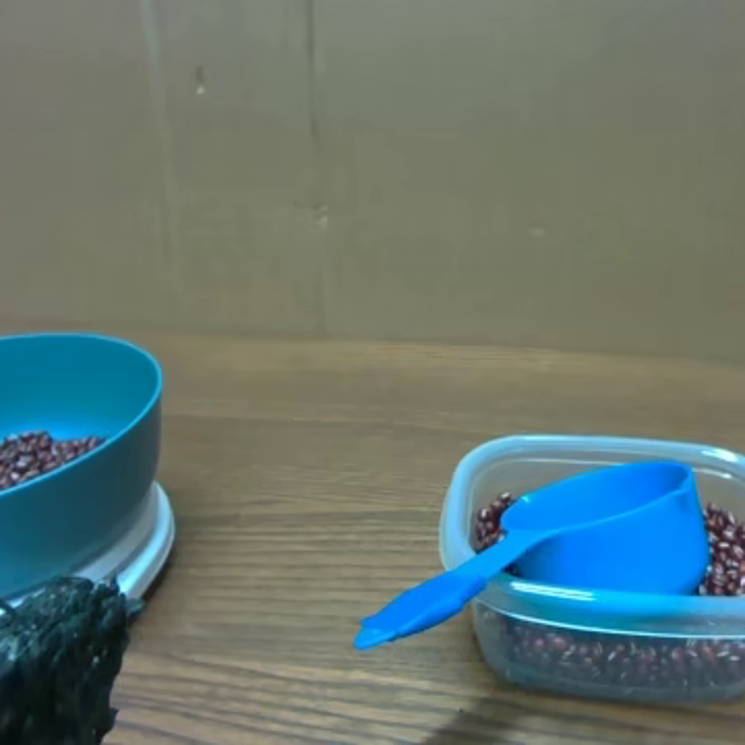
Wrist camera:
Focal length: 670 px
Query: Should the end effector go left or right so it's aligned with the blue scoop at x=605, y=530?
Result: Right.
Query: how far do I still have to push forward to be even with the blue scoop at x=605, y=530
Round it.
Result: 14 centimetres.
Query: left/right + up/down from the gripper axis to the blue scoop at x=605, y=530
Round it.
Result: Right by 6 centimetres, down by 9 centimetres.
